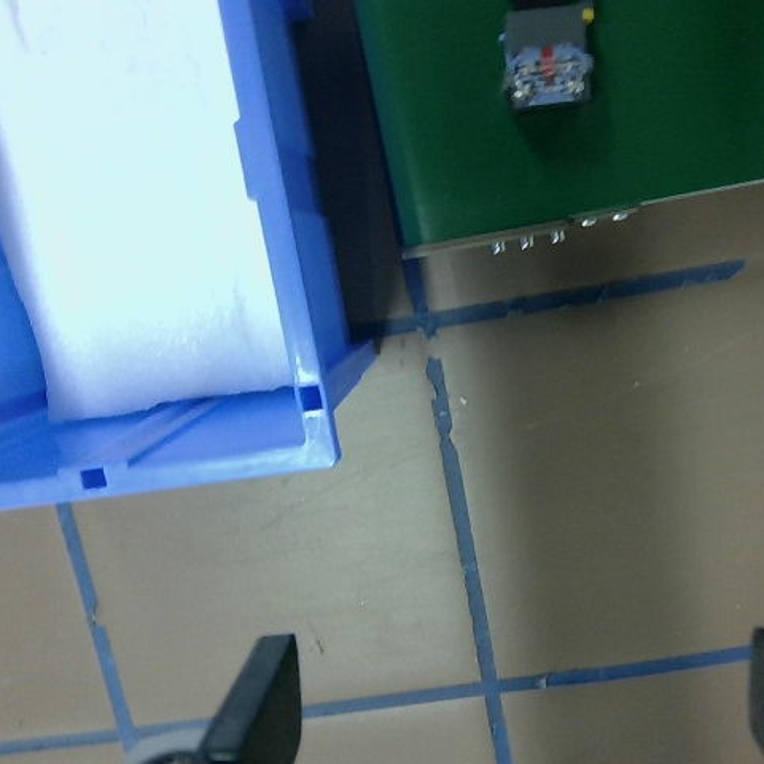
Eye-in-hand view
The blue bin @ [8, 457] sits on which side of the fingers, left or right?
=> left
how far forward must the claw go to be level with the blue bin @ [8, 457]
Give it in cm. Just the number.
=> 19
